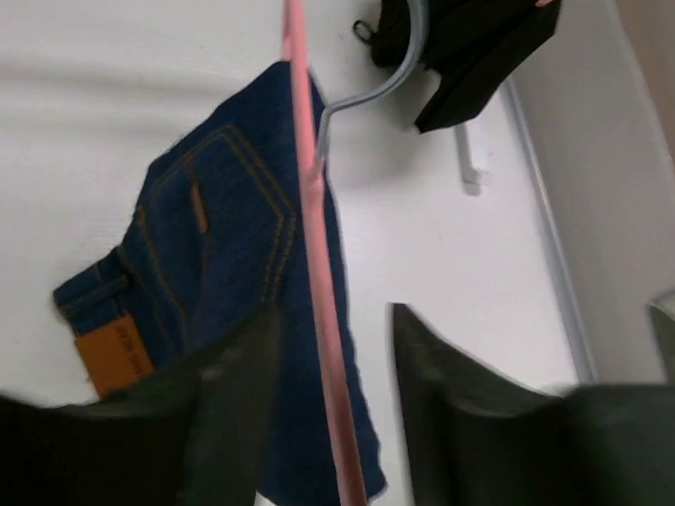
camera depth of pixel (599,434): 0.031 m
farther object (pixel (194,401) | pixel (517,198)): pixel (517,198)
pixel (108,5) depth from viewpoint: 0.461 m
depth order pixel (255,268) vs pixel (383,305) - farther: pixel (383,305)
